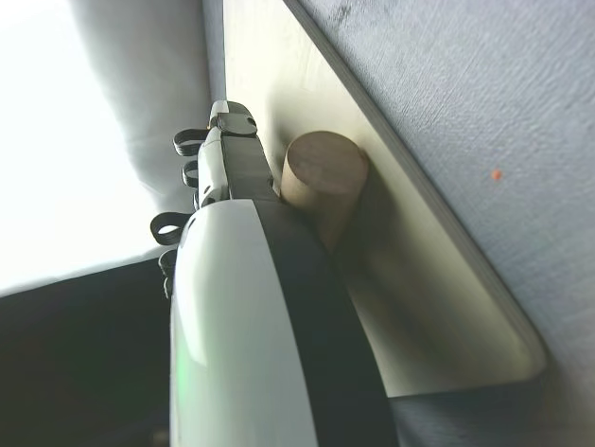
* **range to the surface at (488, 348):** 2.8 in
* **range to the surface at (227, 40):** 8.0 in
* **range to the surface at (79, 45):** 10.2 in
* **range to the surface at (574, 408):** 2.3 in
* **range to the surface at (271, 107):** 6.4 in
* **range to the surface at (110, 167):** 14.1 in
